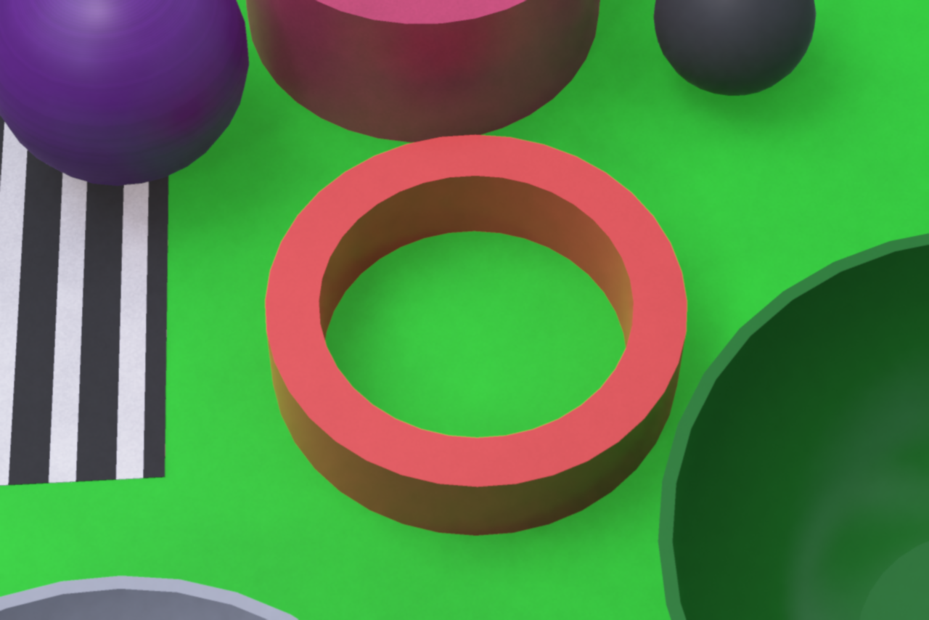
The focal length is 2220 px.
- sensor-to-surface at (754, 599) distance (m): 0.501
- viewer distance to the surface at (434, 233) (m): 0.575
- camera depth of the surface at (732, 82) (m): 0.581
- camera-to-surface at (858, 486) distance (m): 0.524
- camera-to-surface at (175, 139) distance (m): 0.549
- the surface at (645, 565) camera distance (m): 0.524
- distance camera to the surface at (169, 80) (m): 0.539
